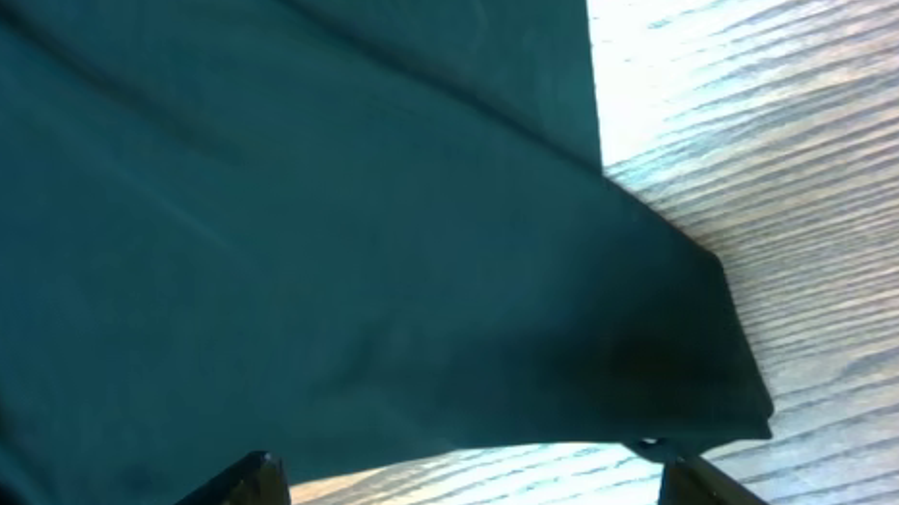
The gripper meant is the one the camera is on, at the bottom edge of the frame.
What's the sideways correction so the jaws line up with the black fabric at 251,230? 3.7 in to the left.
